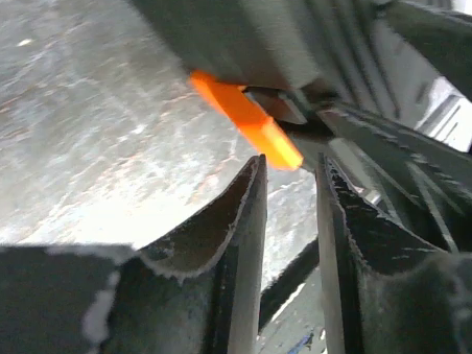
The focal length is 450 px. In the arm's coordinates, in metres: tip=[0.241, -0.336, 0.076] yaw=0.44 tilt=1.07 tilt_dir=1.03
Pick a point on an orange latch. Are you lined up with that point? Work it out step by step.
Orange latch: at (261, 131)
Going straight down, the gripper lands at: (149, 122)
Offset right in the picture: about 0.015 m
Offset up in the picture: about 0.003 m
Picture right, in the arm's axes = (cos(yaw), sin(yaw)) = (cos(0.44), sin(0.44)) = (0.905, 0.426)
Picture up, in the arm's axes = (-sin(yaw), cos(yaw)) = (-0.426, 0.905)
Move = offset right * picture right + offset up * picture up = 0.015 * (0.905, 0.426) + 0.003 * (-0.426, 0.905) = (0.012, 0.009) m
Target = tip + move = (0.241, -0.336) + (0.012, 0.009) = (0.253, -0.327) m
Distance to move = sqrt(0.012^2 + 0.009^2) = 0.015 m
Lined up (within 0.02 m)? 0.015 < 0.02, so yes
